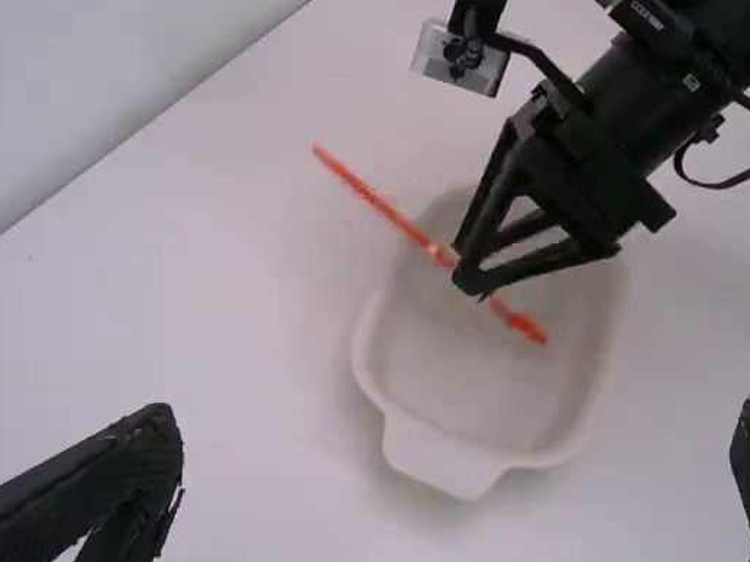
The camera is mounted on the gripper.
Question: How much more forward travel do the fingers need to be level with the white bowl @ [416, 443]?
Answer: 131 mm

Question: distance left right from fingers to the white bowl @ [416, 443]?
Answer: 20 mm left

